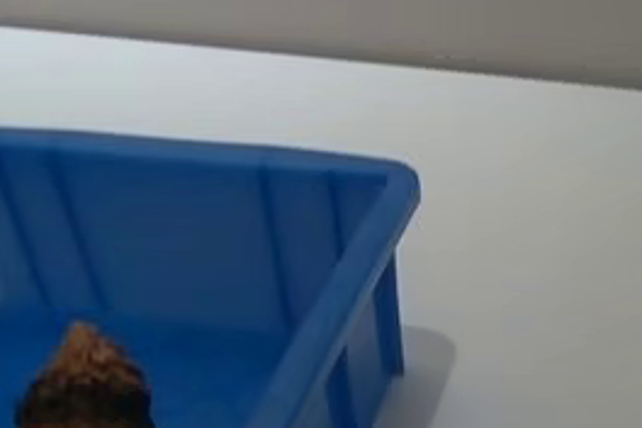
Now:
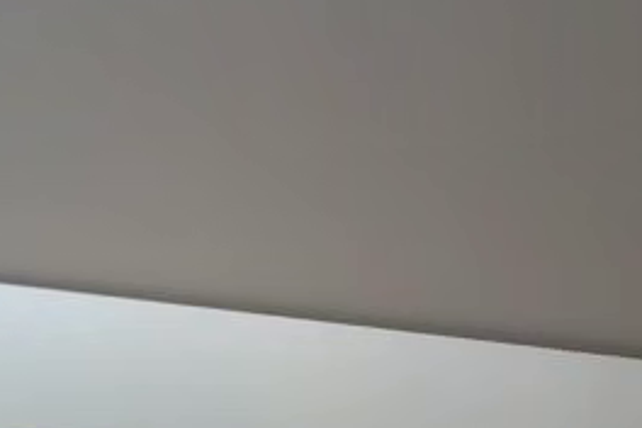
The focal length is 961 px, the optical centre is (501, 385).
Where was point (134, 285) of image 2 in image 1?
[130, 27]
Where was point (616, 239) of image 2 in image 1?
out of view
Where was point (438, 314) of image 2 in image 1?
[450, 51]
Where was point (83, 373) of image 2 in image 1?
[79, 109]
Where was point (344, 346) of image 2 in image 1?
[350, 83]
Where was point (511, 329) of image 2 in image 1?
[527, 65]
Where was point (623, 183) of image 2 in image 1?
out of view
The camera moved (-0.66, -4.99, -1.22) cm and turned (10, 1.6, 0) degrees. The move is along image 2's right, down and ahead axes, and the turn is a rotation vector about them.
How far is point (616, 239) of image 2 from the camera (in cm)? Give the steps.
Match in image 1: out of view, so can't triangulate
Estimated depth: about 52.3 cm
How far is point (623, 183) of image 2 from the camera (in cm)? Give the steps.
Match in image 1: out of view, so can't triangulate
Estimated depth: about 50.8 cm
